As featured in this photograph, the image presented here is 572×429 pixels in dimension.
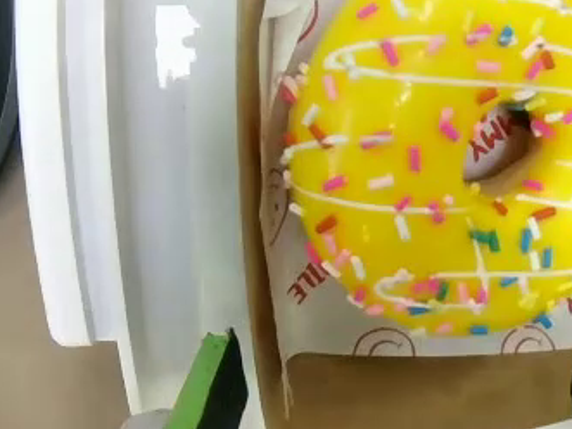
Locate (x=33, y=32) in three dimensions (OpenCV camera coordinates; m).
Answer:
(-0.052, -0.035, 0.116)

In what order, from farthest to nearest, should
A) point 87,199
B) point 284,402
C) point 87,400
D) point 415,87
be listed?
point 87,400
point 284,402
point 87,199
point 415,87

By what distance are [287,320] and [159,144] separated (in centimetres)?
5.8

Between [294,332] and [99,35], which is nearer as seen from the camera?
[99,35]

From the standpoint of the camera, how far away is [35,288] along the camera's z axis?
0.531ft

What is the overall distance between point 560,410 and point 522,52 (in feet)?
0.34

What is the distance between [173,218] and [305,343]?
0.167 feet

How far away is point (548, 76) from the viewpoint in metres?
0.11

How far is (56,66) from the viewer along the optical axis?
119 millimetres

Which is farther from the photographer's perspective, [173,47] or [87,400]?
[87,400]

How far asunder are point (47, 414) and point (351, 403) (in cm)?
9.3

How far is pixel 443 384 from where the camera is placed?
0.538ft

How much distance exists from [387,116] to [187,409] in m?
0.07

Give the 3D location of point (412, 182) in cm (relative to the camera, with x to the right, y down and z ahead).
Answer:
(2.4, -0.6, 11.5)

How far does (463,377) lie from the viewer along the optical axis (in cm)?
16.6

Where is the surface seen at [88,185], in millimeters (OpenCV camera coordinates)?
(-43, -5, 130)

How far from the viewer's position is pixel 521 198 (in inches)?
5.05

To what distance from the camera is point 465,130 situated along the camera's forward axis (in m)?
0.11

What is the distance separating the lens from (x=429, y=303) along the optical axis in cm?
12.8

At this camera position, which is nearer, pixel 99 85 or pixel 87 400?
pixel 99 85

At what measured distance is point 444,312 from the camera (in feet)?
0.43

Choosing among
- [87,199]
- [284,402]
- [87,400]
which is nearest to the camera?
[87,199]

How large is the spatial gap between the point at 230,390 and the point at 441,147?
0.240 ft
